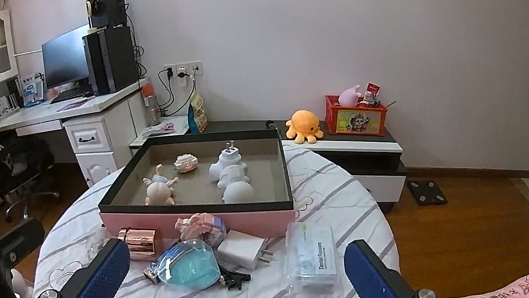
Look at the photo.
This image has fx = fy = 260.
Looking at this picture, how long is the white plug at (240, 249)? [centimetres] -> 6.7 cm
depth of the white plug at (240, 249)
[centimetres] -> 30.4 cm
